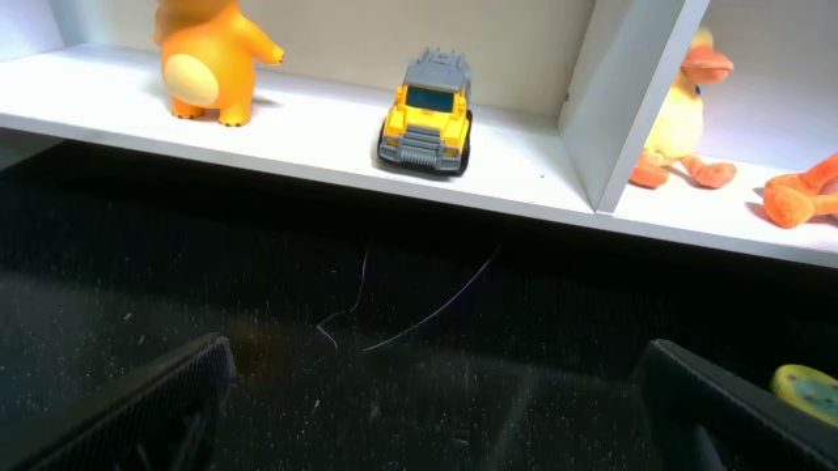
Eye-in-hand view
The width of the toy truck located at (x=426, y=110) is 53 mm.
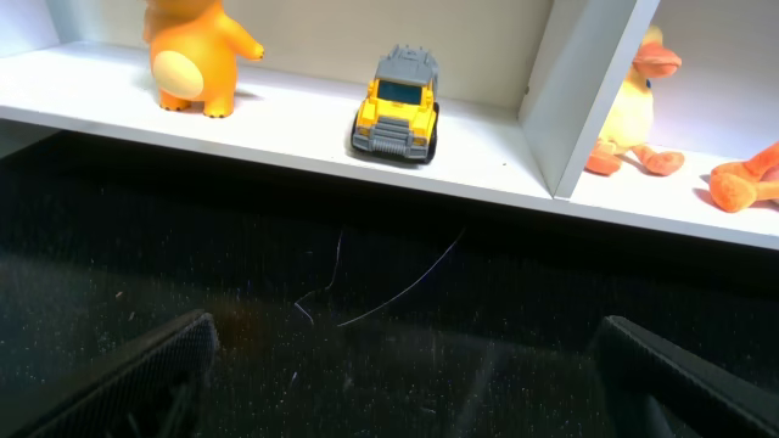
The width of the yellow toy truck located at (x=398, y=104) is 53 mm.
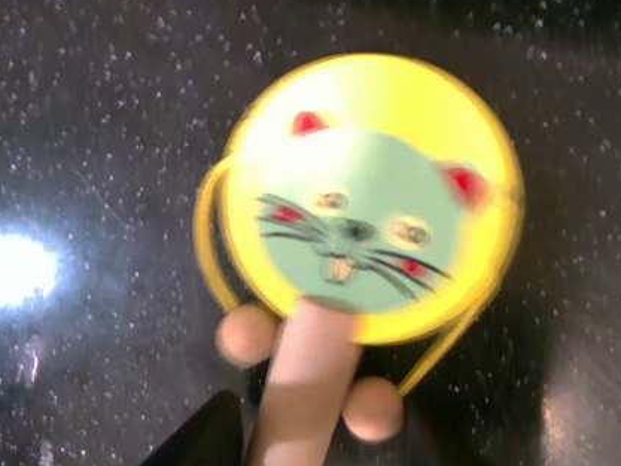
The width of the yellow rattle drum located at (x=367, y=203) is 58 mm.
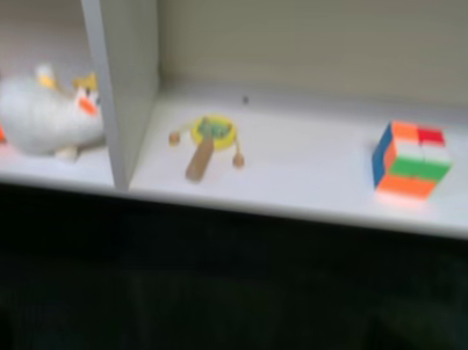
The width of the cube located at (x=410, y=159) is 72 mm.
